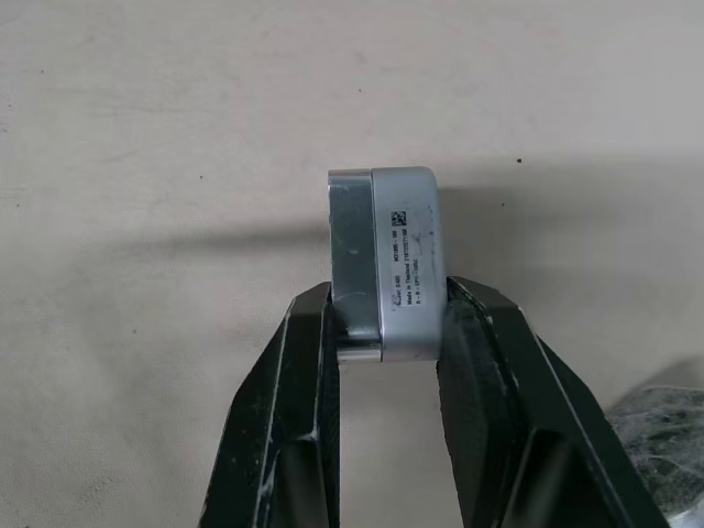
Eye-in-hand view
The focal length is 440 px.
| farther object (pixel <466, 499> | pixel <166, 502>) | pixel <166, 502> |
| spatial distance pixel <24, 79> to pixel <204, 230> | 7.1 centimetres |
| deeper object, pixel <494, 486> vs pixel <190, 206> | pixel <190, 206> |
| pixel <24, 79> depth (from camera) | 12.7 centimetres |
